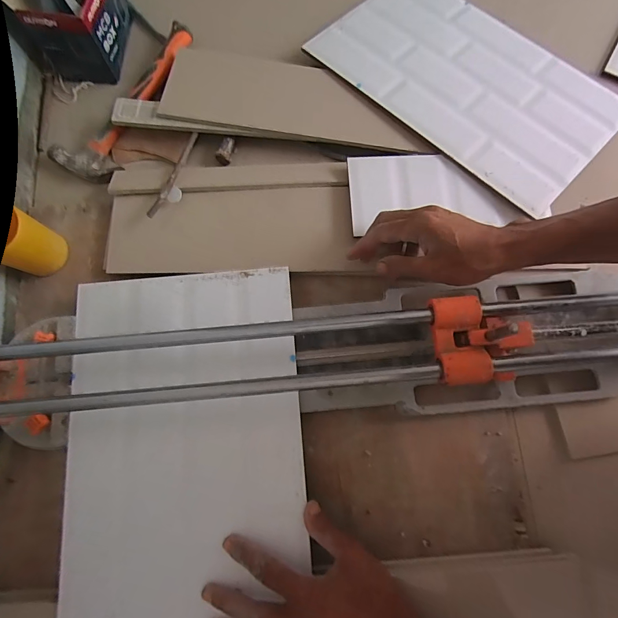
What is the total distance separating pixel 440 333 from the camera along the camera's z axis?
1.170ft

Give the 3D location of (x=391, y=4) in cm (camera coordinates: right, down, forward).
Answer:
(12.3, -45.6, 53.9)

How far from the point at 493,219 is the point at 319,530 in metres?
0.41

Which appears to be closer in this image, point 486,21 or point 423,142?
point 423,142

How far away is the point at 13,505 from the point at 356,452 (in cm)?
39.1

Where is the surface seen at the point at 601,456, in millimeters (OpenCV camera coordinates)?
(335, 170, 413)

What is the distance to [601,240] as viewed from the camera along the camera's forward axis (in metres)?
0.33

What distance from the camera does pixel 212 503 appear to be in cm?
38.9

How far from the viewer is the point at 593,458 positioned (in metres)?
0.41

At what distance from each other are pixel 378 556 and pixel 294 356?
0.23m

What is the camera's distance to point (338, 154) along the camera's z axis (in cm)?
49.7

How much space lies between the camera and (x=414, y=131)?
1.557ft

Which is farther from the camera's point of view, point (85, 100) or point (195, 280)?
point (85, 100)

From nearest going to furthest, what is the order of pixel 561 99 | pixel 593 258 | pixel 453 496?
1. pixel 593 258
2. pixel 453 496
3. pixel 561 99

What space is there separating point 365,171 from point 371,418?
30.8 cm

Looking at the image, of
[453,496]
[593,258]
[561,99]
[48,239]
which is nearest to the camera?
[593,258]

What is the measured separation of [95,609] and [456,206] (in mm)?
590

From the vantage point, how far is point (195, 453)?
403 millimetres

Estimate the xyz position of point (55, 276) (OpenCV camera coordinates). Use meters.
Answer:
(-0.324, -0.042, 0.460)

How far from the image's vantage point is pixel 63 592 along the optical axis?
0.35 m

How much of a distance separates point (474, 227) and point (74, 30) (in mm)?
558

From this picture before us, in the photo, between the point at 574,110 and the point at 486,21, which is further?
the point at 486,21

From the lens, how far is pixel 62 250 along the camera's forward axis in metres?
0.46
